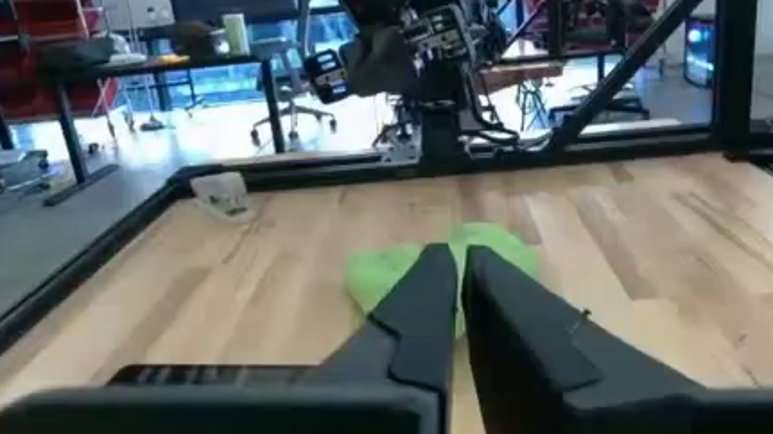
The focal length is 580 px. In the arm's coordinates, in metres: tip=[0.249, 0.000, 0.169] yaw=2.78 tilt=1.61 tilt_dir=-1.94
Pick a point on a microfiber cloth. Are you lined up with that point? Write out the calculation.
Microfiber cloth: pixel (375, 268)
Going straight down, the gripper lands: below the image
Offset right in the image ≈ -0.056 m
Offset up in the image ≈ 0.332 m
Image right, in the arm's axes = (cos(yaw), sin(yaw)) = (cos(2.78), sin(2.78)) = (-0.935, 0.354)
Image up, in the arm's axes = (-sin(yaw), cos(yaw)) = (-0.354, -0.935)
Move = offset right · image right + offset up · image up = -0.056 · (-0.935, 0.354) + 0.332 · (-0.354, -0.935) = (-0.065, -0.330) m
New position = tip + move = (0.249, 0.000) + (-0.065, -0.330) = (0.184, -0.330) m
Distance to move = √((-0.065)² + (-0.330)²) = 0.336 m
Lined up (within 0.02 m)? 0.336 ≥ 0.02, so no
